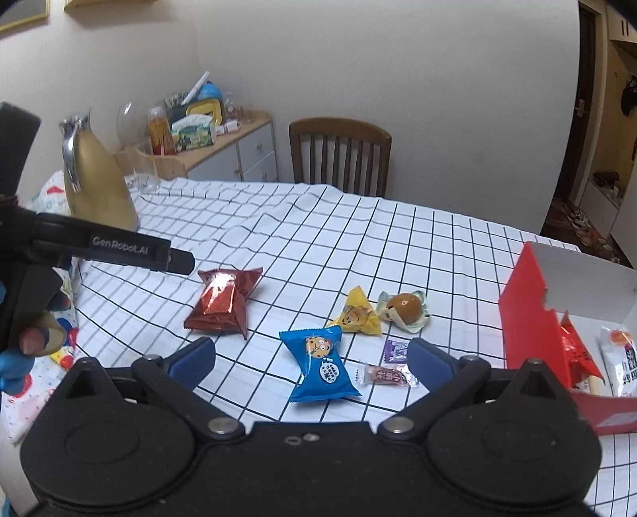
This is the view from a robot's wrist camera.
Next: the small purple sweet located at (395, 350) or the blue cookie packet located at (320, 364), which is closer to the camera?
The blue cookie packet

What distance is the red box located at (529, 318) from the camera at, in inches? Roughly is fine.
About 10 inches

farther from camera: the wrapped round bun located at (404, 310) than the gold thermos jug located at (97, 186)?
No

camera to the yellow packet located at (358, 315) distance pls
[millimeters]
About 321 millimeters

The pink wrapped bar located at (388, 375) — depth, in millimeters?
About 280 millimeters

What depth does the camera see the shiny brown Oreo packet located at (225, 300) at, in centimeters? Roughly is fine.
About 32 centimeters

